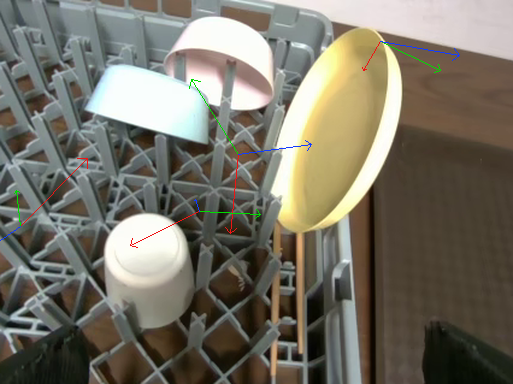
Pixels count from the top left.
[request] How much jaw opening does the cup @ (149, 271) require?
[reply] 0.060 m
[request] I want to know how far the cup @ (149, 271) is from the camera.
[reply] 0.263 m
